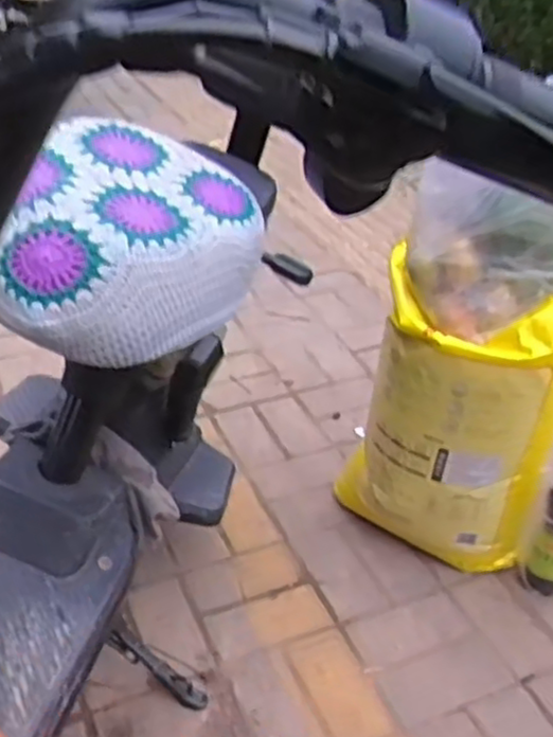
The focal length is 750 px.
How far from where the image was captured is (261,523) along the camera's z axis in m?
1.302

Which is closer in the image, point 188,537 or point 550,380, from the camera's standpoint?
point 550,380

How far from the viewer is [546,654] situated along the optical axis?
1091mm

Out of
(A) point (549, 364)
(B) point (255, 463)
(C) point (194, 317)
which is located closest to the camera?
(C) point (194, 317)

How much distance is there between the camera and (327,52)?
0.189 m

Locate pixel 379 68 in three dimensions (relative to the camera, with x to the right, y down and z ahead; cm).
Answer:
(2.4, -7.0, 19.0)

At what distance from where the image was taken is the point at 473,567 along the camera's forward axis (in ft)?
3.930

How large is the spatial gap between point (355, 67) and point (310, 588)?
1.081m

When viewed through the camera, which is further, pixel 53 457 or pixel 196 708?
pixel 196 708

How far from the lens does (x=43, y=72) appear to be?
0.664 ft

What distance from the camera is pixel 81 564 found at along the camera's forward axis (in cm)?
82.7

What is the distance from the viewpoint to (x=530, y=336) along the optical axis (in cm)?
98.5

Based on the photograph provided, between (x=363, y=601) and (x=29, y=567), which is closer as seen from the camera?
(x=29, y=567)

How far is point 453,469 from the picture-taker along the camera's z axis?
1.085m

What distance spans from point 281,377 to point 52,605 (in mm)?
921

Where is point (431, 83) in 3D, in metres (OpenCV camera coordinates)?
(0.037, -0.067, 0.193)

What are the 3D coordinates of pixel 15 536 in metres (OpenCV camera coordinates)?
(-0.295, 0.189, 0.824)

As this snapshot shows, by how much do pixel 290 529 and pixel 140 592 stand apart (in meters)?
0.281

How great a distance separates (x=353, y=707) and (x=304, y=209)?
60.89 inches

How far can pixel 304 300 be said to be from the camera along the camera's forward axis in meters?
1.930

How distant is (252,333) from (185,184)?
3.254 feet

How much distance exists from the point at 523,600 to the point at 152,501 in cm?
61.7

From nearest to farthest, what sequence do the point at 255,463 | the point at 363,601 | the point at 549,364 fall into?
the point at 549,364, the point at 363,601, the point at 255,463
